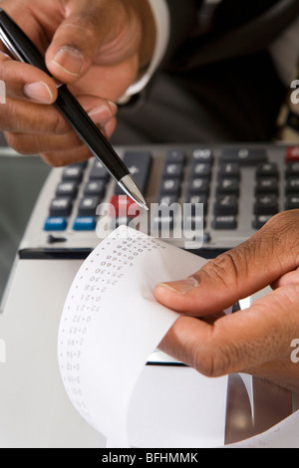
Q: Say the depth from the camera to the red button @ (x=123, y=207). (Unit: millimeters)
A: Approx. 489 millimeters.
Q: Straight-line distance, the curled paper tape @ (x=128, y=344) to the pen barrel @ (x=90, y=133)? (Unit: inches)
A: Approx. 5.5 inches.
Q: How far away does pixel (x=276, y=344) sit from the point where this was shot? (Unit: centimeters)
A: Approx. 36.0 centimeters.
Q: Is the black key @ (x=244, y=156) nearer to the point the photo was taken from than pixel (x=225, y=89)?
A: Yes.
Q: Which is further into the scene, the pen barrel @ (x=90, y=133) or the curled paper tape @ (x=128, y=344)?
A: The pen barrel.
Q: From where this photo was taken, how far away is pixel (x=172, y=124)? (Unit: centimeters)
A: Approx. 66.3 centimeters.
